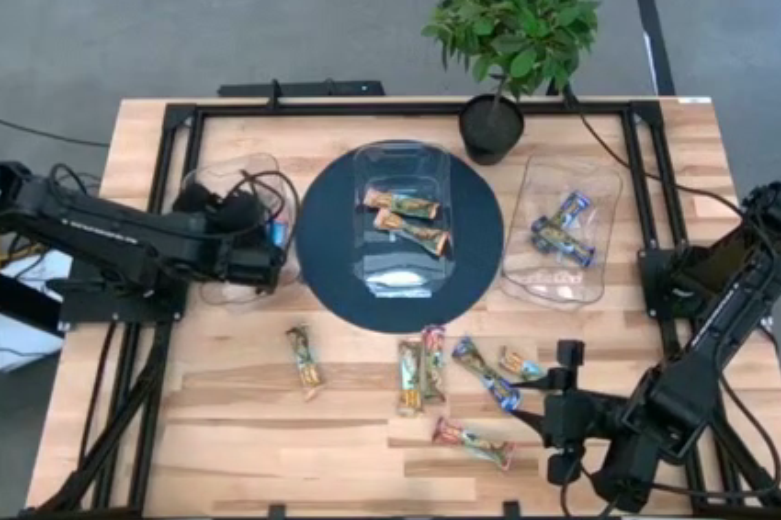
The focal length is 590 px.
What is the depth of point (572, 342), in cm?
77.9
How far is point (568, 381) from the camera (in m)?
0.789
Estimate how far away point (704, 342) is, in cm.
65.0
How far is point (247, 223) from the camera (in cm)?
88.2
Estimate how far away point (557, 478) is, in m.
0.750
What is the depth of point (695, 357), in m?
0.654
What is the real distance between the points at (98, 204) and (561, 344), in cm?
61.5
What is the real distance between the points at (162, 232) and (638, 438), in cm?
62.7
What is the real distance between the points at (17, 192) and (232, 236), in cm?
26.7
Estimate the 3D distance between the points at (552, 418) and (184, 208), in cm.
60.9
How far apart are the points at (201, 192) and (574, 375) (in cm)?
60.7
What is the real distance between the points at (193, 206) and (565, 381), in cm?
59.9
